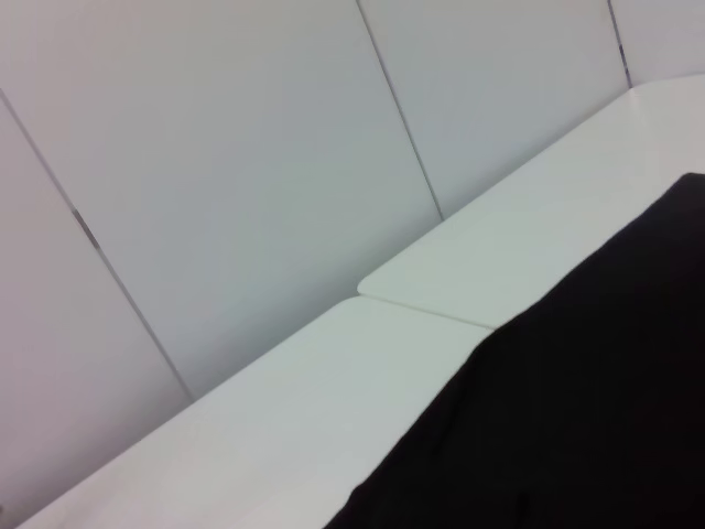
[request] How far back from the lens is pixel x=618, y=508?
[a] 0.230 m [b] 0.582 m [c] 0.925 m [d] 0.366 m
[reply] d
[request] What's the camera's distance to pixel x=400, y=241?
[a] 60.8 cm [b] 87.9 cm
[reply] b
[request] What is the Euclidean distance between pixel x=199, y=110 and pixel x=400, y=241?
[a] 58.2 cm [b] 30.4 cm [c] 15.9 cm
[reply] b
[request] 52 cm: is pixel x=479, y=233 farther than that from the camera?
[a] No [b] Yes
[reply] b
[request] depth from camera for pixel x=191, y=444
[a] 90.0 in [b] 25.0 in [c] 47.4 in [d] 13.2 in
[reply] b
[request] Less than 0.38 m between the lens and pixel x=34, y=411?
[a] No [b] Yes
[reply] a
